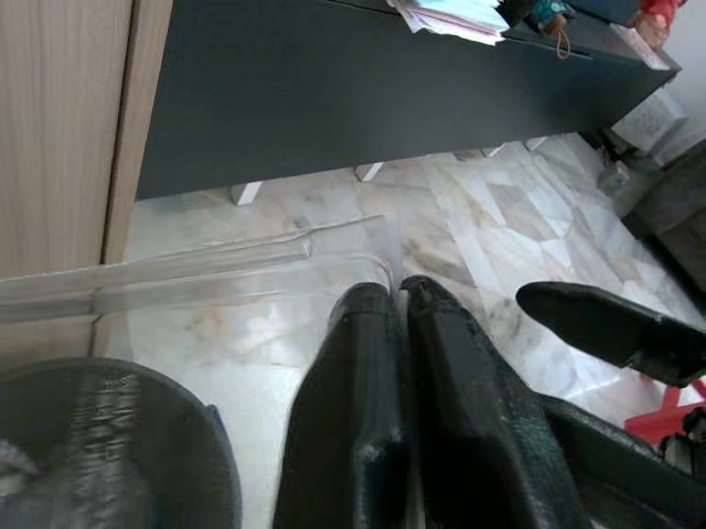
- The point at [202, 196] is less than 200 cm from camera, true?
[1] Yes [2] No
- 1
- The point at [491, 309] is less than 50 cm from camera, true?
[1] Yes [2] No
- 2
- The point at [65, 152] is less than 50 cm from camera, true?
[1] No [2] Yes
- 2
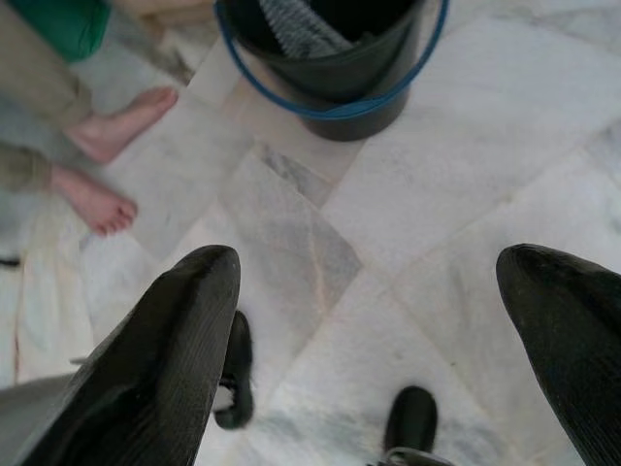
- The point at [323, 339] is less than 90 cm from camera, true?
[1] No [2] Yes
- 2
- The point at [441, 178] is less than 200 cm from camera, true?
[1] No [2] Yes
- 2
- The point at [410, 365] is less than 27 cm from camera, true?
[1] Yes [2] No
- 2
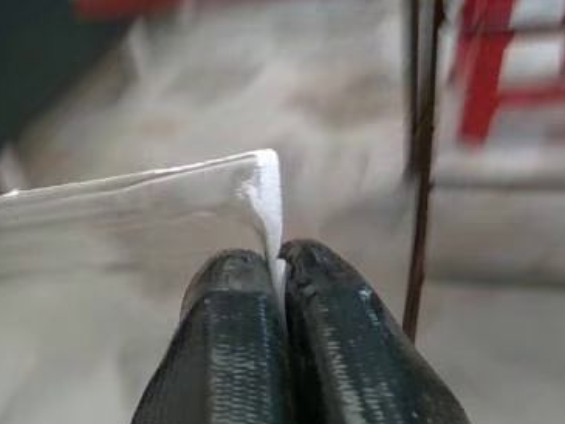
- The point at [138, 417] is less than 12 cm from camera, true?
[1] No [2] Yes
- 2
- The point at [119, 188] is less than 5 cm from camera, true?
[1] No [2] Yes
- 1
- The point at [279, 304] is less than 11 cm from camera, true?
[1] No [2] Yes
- 2
